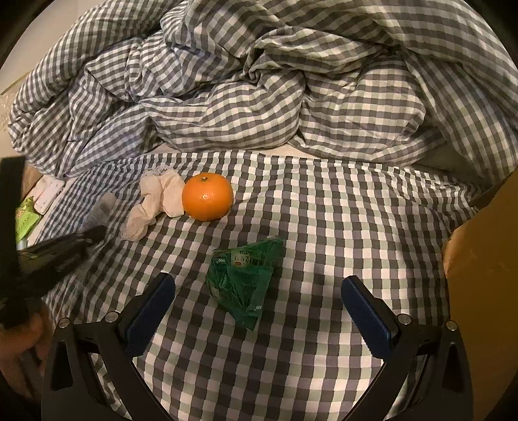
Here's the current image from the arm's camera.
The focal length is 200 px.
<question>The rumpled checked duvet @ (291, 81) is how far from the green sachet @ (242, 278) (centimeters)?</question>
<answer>24.1 centimeters</answer>
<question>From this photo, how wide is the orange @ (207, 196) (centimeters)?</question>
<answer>Something like 5.5 centimeters.</answer>
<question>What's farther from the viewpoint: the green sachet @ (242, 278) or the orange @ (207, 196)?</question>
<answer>The orange is further.</answer>
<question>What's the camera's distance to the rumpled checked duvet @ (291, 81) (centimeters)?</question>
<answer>About 21.6 centimeters.</answer>
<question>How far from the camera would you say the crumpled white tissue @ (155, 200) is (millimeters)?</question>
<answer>It's about 195 millimeters away.</answer>
